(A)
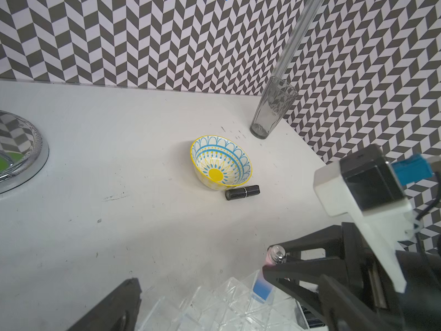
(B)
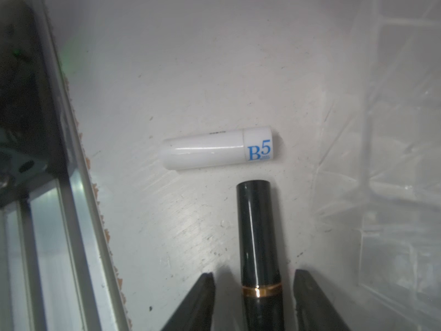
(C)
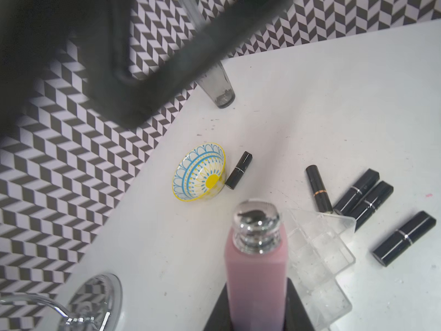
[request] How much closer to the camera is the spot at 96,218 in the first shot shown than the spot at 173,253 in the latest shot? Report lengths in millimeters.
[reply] 106
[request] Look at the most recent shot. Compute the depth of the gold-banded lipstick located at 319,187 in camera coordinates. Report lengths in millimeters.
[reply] 254
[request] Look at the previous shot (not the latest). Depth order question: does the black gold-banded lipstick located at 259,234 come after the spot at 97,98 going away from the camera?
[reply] No.
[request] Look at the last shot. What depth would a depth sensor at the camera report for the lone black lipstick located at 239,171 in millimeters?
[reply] 355
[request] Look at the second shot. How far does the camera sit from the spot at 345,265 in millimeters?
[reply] 86
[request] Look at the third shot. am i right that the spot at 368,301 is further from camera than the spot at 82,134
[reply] No.
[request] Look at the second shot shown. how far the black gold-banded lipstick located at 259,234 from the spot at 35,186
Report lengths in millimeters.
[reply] 151
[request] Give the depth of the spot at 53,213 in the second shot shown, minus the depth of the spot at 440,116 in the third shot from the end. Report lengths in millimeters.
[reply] -309
